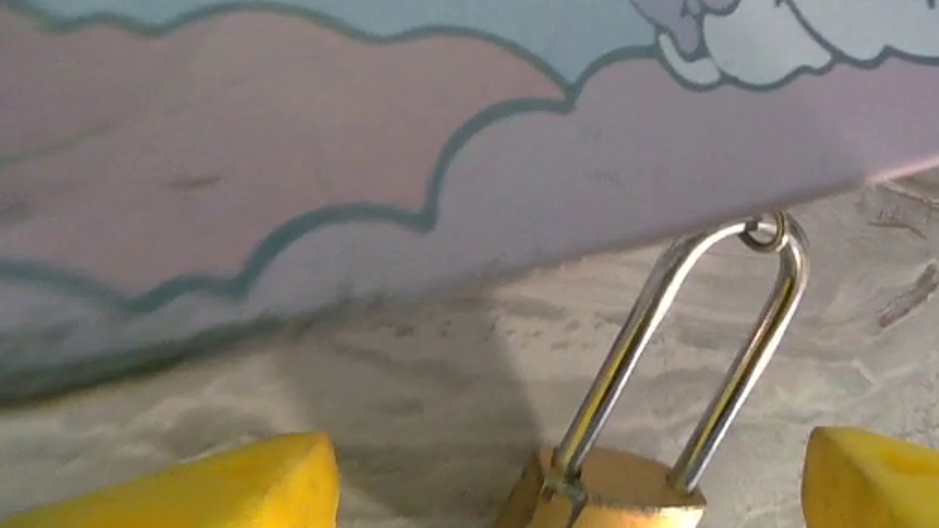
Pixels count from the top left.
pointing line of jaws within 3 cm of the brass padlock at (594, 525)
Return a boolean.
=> True
